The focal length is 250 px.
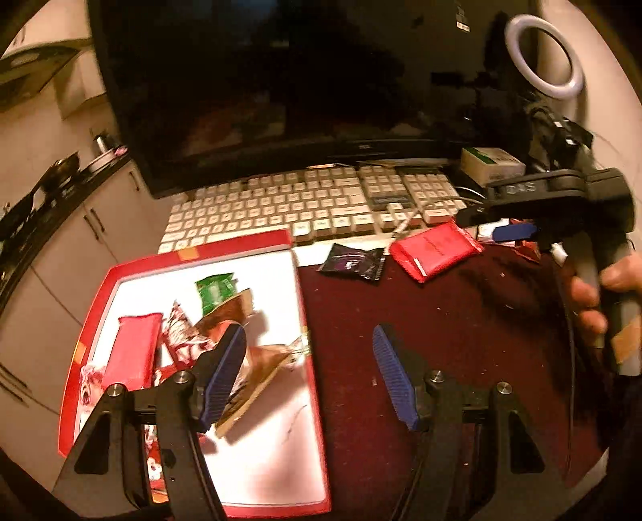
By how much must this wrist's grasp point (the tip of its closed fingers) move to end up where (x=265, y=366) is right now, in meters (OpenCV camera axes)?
(-0.030, 0.034, 0.024)

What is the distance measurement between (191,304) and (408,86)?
397 mm

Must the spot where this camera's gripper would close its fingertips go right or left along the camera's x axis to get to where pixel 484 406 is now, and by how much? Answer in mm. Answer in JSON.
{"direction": "right", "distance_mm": 61}

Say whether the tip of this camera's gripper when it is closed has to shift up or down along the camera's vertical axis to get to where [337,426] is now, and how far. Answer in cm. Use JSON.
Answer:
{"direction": "down", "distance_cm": 8.5}

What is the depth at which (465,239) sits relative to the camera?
26.3cm

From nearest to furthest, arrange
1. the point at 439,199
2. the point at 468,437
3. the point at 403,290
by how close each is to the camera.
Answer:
the point at 468,437, the point at 403,290, the point at 439,199

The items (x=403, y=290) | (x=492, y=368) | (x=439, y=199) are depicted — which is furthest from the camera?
(x=439, y=199)

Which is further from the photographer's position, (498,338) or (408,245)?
(408,245)

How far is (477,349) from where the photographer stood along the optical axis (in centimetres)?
17.7

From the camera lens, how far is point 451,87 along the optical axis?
25.3cm

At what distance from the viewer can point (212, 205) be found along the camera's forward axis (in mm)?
328

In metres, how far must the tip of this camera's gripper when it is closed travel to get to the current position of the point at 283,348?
0.05

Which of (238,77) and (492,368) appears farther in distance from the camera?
(238,77)

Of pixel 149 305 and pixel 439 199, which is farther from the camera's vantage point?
pixel 439 199

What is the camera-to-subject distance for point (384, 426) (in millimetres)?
148

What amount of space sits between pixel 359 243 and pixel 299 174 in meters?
0.14

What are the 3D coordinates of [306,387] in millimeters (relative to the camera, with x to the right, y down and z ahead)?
(-3, 95, 174)

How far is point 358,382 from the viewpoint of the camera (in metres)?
0.18

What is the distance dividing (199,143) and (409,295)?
340 millimetres

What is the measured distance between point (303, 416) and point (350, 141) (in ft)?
1.15

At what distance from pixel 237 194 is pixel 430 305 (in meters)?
0.28

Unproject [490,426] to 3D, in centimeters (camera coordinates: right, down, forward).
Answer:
(5.9, 5.4, 5.2)

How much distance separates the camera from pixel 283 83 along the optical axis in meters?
0.26

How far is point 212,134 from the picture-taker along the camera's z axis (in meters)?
0.30

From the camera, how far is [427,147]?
342 millimetres

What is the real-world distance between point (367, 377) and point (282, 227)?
0.628 ft

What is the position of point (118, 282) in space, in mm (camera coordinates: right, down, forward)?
(-271, 26, 273)
